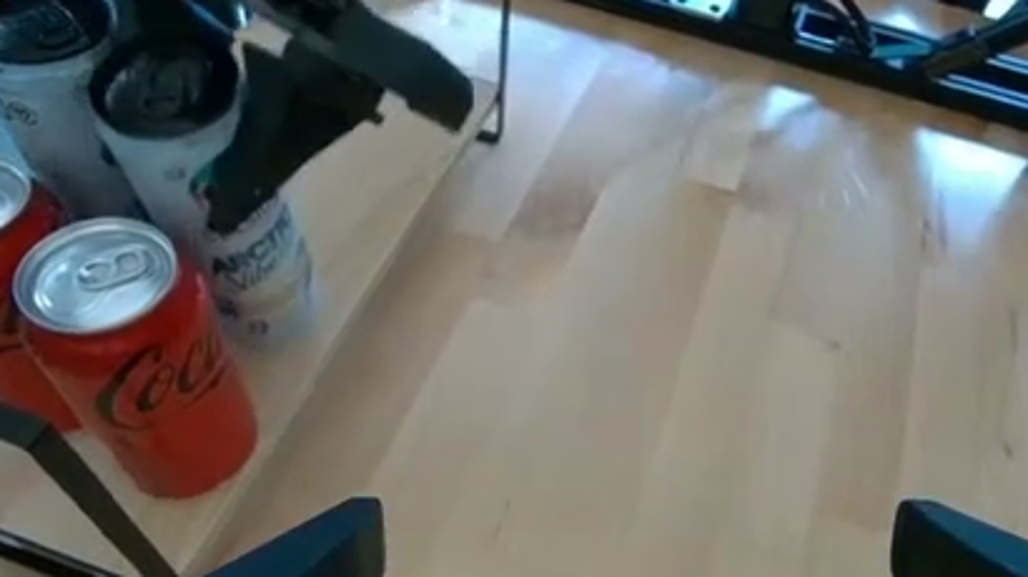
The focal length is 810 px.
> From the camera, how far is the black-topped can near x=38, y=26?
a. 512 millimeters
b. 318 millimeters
b.
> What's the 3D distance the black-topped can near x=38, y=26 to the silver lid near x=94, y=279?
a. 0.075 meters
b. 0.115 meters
b.
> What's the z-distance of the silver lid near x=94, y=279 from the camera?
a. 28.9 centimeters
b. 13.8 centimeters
a.
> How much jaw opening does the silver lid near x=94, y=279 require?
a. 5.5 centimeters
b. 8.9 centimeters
a.
